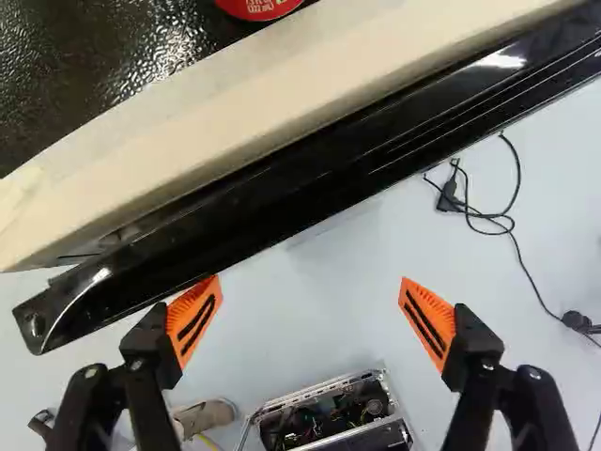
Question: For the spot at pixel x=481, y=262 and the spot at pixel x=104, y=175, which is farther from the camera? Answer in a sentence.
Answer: Checking the spot at pixel x=481, y=262 against the spot at pixel x=104, y=175, the farther from the camera turns out to be the spot at pixel x=481, y=262.

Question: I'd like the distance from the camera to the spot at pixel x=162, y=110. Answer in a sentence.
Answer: The photo places the spot at pixel x=162, y=110 at a depth of 0.121 meters.

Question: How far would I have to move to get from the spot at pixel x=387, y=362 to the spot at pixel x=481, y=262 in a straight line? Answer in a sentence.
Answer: The 3D distance between the spot at pixel x=387, y=362 and the spot at pixel x=481, y=262 comes to 0.552 meters.

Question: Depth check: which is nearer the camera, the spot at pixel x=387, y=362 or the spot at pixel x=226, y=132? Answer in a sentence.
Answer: Of the two, the spot at pixel x=387, y=362 and the spot at pixel x=226, y=132, the one nearest the camera is the spot at pixel x=226, y=132.

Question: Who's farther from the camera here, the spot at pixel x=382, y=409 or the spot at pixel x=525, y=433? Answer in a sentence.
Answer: As for the spot at pixel x=382, y=409 and the spot at pixel x=525, y=433, the farther away is the spot at pixel x=382, y=409.

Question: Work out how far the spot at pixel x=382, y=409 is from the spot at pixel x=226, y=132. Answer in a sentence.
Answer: The actual distance between the spot at pixel x=382, y=409 and the spot at pixel x=226, y=132 is close to 0.962 meters.

